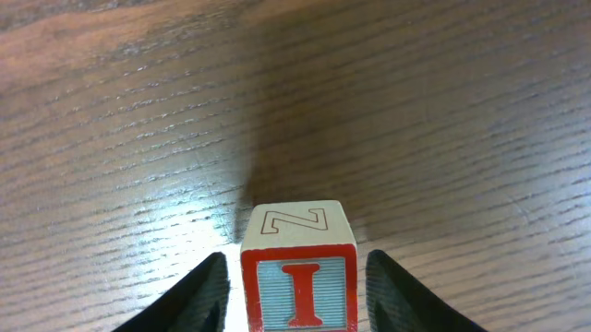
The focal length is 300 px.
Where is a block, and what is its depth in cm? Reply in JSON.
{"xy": [298, 252], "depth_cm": 7.2}
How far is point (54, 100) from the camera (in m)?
0.093
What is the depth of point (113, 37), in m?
0.089
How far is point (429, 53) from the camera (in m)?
0.090
